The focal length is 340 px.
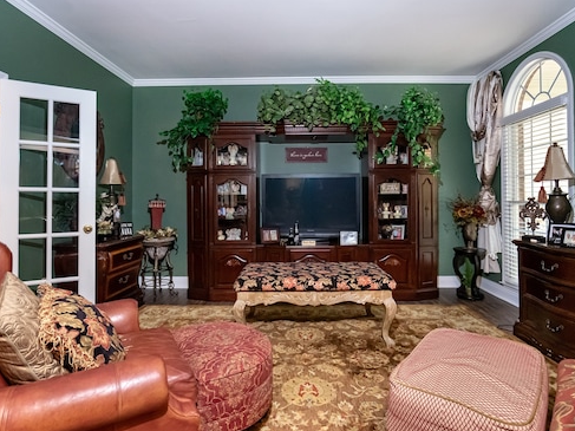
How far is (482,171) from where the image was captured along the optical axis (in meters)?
4.09

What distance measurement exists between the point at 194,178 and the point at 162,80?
1.52 metres

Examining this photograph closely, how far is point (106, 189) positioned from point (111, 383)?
3463 mm

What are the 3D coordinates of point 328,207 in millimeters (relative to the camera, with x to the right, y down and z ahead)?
(526, -107, 4255)

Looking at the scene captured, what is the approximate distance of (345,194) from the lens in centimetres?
425

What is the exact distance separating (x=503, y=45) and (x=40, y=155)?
459 cm

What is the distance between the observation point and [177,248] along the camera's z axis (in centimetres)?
462

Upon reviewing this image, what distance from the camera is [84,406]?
3.55ft

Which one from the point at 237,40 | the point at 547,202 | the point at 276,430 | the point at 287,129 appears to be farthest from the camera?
the point at 287,129

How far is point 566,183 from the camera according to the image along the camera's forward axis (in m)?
3.12

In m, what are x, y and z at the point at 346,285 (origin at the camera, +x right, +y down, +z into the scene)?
(0.47, 0.54, 2.66)

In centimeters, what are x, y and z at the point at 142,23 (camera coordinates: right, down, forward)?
(-133, -178, 316)

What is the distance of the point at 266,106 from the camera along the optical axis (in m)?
3.99

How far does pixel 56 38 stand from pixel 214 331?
127 inches

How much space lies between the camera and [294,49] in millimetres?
3614

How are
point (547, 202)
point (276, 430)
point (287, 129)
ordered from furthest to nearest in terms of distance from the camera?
point (287, 129) > point (547, 202) > point (276, 430)

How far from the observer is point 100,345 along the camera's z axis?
133 cm

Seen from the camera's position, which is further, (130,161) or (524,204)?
(130,161)

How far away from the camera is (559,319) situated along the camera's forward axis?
7.89ft

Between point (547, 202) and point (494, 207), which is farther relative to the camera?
point (494, 207)

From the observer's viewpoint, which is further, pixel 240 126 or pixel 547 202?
pixel 240 126

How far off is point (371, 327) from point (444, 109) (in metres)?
3.06

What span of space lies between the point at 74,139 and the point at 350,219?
2992 mm
